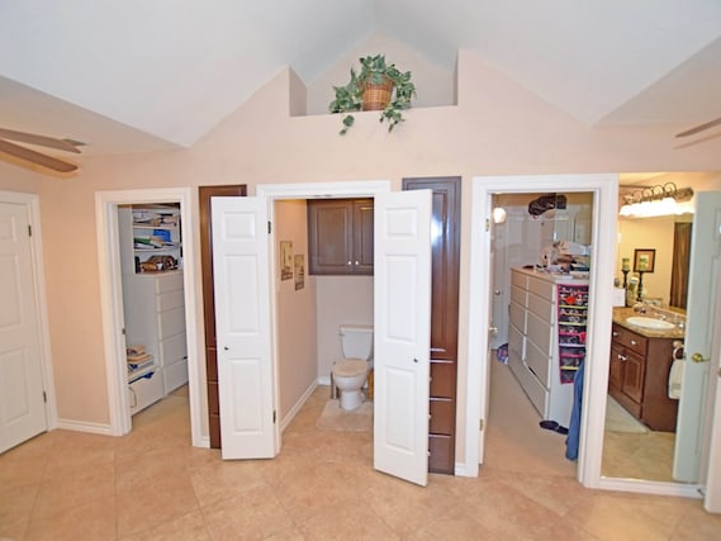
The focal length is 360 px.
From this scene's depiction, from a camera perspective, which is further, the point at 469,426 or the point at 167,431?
the point at 167,431

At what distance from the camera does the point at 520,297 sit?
4608 millimetres

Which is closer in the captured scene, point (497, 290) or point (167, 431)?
point (167, 431)

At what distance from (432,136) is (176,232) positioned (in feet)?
11.9

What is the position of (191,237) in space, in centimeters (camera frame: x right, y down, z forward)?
(-136, -27, 288)

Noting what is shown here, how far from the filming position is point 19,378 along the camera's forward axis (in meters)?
3.09

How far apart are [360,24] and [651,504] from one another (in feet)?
13.2

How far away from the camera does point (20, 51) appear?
5.07ft

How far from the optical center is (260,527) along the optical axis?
2190mm

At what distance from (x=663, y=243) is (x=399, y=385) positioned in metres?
2.85

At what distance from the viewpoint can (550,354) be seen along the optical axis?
3.38m

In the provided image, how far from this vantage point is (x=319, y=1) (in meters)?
2.37

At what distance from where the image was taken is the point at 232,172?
281 centimetres

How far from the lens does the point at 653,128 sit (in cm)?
230

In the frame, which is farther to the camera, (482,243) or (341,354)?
(341,354)

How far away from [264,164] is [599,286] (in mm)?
2531

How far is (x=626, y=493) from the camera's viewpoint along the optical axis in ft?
8.19

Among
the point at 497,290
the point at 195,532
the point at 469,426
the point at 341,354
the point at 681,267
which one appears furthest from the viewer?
the point at 497,290

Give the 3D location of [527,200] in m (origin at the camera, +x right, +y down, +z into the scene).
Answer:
(2.36, -0.98, 5.12)

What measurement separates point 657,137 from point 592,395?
5.70 ft

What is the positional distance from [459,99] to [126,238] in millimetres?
3534

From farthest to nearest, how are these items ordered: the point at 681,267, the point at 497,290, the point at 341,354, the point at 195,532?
the point at 497,290 > the point at 341,354 > the point at 681,267 > the point at 195,532

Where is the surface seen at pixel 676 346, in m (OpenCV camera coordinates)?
(2.53, 0.61, 2.92)
